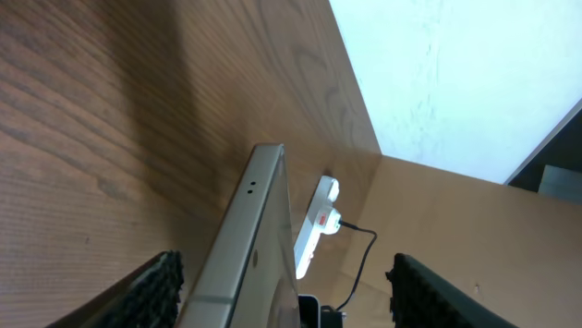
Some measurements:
Point 360,309 farther than point 212,202 by? Reply in plain English.
Answer:
Relative to point 212,202, point 360,309 is further back by 52.3 cm.
Quick one: depth of point 412,198? Reply in plain English.
Answer:
In camera coordinates, point 412,198 has a depth of 92.1 cm.
How far into the scene is point 188,54, counting from the camera? Reply in plain English.
Answer:
The camera is separated from point 188,54 by 26.1 cm.
How far is point 16,274 from where the picture was taken? Reply in plain English.
Answer:
The photo places point 16,274 at a depth of 19.6 cm.
Can you tell if point 37,215 is closer to the camera than point 535,159? Answer yes or no.
Answer:
Yes
